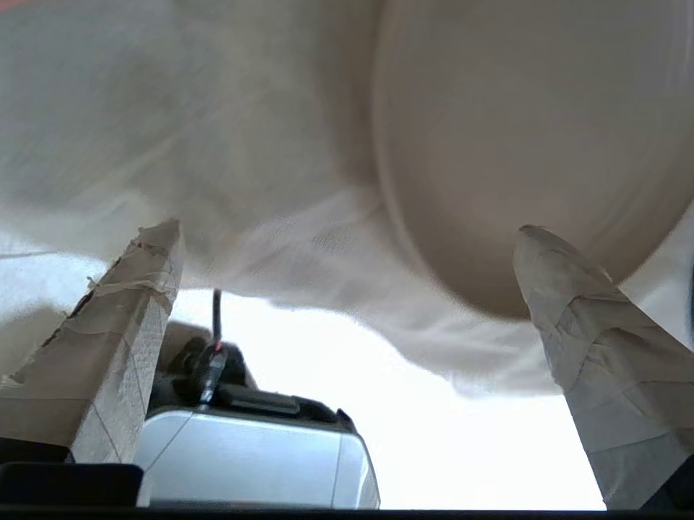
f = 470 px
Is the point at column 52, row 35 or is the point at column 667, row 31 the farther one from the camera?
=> point at column 667, row 31
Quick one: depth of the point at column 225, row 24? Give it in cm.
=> 13.6
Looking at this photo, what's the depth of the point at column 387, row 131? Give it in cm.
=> 17.1
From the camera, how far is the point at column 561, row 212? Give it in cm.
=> 23.7
